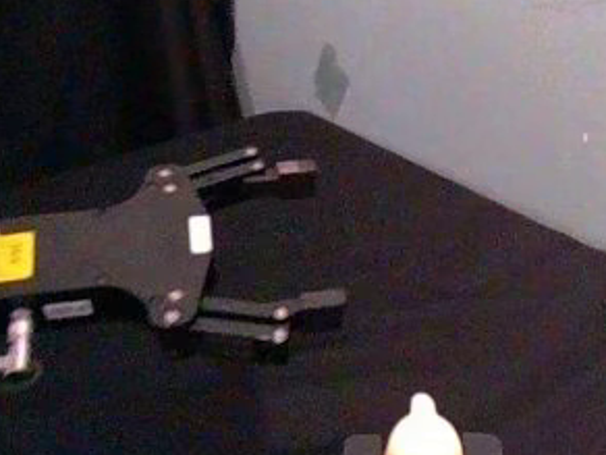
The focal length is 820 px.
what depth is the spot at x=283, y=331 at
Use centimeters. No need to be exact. 32 cm
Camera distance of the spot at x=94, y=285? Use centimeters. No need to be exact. 33 cm
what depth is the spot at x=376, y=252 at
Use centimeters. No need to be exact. 58 cm
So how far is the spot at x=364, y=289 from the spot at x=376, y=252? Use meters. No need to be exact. 0.05 m
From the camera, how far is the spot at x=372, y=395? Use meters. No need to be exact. 0.44 m
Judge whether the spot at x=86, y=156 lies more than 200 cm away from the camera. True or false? False
